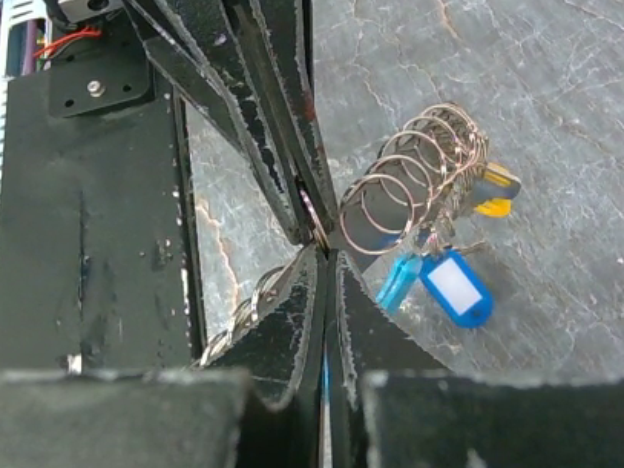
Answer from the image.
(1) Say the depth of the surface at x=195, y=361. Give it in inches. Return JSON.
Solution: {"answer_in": 12.6}
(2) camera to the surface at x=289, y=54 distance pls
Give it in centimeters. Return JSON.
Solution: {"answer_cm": 12.9}
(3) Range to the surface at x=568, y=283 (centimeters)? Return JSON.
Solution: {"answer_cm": 30.1}
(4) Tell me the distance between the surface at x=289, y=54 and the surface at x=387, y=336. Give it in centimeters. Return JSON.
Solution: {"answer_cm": 6.8}
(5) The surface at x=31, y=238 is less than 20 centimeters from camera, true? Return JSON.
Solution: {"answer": false}
